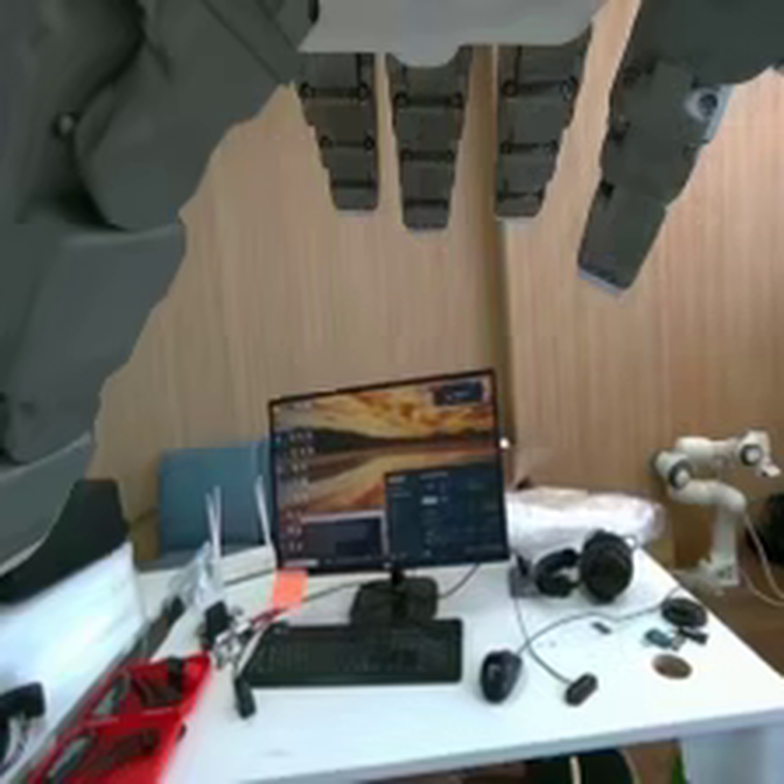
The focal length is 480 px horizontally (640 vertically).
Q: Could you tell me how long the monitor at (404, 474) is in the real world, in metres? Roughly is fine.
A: That's around 0.53 m.
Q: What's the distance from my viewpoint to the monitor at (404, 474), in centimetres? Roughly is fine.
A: Roughly 110 cm from the viewpoint.
